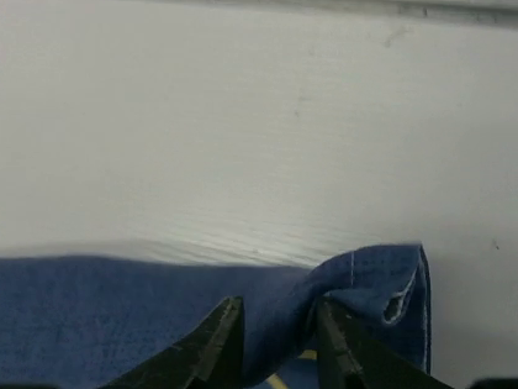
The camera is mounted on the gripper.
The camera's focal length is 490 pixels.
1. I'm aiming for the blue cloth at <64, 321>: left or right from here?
Left
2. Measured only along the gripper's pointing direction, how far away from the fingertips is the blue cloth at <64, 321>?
2.8 centimeters
